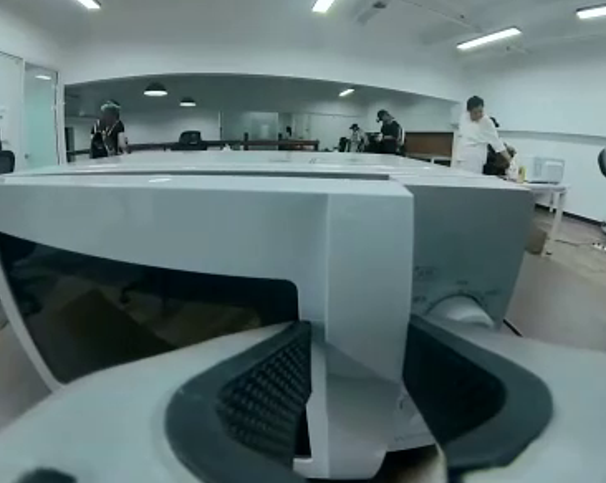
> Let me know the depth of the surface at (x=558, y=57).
2211 millimeters
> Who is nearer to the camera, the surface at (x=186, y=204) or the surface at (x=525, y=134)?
The surface at (x=186, y=204)
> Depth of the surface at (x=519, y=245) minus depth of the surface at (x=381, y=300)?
28 millimeters
